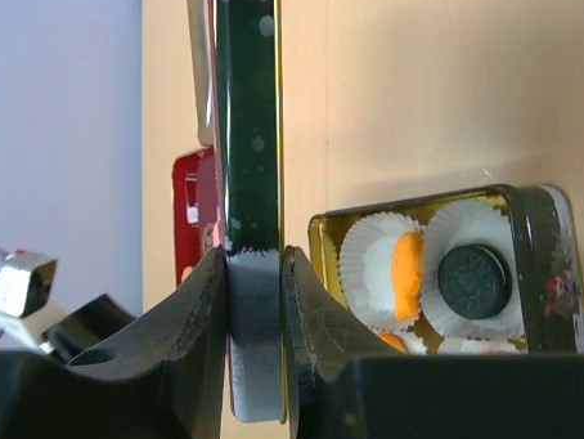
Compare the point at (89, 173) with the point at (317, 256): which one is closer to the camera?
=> the point at (317, 256)
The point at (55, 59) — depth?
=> roughly 81.1 cm
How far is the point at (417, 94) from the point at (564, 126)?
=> roughly 10.9 cm
